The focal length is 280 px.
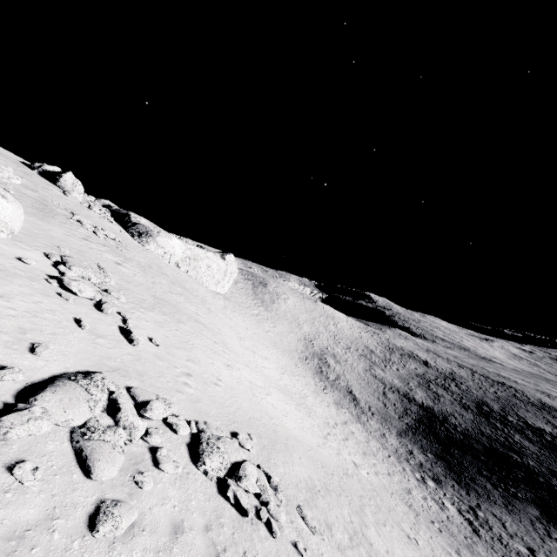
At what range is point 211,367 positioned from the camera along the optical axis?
1841 cm

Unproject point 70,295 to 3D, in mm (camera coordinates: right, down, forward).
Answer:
(-9841, 801, 13148)

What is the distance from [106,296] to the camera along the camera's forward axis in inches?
616

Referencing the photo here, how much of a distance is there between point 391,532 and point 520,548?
16.5 m

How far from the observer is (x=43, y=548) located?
4.64 m

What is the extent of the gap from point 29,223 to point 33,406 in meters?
16.4

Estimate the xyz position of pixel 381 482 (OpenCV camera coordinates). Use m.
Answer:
(9.00, 17.82, 24.31)

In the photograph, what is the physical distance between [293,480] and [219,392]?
5.81 meters

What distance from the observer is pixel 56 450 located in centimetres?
633

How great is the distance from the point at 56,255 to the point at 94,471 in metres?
13.6

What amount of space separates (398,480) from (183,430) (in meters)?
26.7

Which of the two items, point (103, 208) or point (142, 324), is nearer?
point (142, 324)

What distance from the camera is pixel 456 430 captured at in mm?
44625

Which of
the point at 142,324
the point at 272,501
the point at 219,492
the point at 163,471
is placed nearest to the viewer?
the point at 163,471

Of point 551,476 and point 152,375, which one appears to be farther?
point 551,476

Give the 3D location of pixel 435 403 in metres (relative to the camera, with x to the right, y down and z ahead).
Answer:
(29.63, 23.56, 52.53)

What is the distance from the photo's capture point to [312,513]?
38.6 ft

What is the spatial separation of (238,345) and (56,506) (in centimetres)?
2487

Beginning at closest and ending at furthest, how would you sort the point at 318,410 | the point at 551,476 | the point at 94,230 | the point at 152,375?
the point at 152,375
the point at 94,230
the point at 318,410
the point at 551,476

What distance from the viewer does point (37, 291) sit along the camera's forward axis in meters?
11.6

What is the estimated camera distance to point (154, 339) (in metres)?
15.2

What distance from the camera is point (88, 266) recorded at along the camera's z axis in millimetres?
16703

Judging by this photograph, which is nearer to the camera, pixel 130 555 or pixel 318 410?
pixel 130 555
